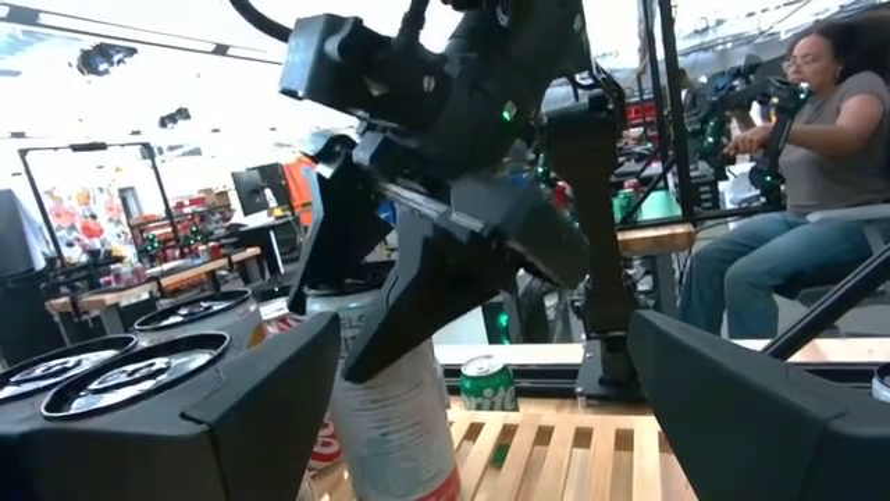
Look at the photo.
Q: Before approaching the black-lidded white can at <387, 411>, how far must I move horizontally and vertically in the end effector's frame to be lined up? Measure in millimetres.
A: 37 mm left / 78 mm down
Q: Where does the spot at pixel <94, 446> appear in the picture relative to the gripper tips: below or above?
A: below
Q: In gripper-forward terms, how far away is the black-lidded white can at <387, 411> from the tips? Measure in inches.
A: 2.6 in
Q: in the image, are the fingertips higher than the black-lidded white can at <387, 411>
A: yes
